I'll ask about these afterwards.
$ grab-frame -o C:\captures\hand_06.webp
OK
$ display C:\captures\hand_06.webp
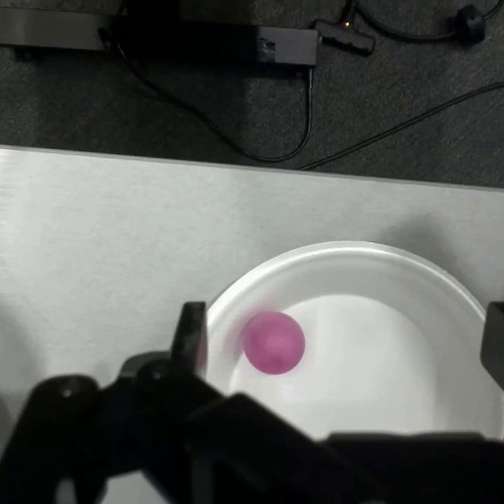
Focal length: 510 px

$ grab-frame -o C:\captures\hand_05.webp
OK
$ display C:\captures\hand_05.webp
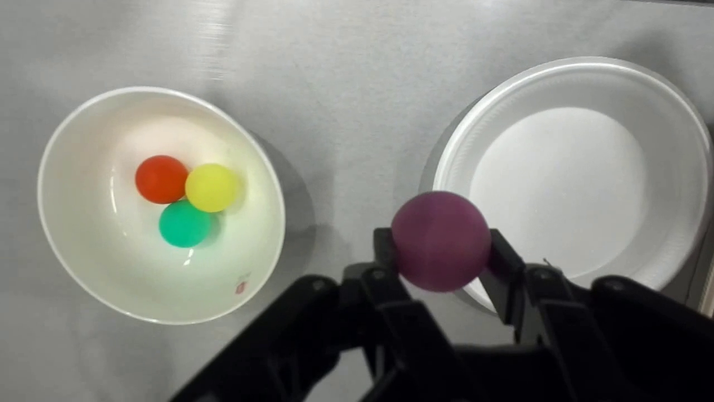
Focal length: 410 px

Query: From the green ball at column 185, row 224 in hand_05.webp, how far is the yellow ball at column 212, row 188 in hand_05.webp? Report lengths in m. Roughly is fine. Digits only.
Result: 0.04
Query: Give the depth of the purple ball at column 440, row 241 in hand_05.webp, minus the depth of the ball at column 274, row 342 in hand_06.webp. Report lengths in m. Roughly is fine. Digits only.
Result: -0.17
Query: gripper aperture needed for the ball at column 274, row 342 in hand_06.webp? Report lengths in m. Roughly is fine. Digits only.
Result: 0.04
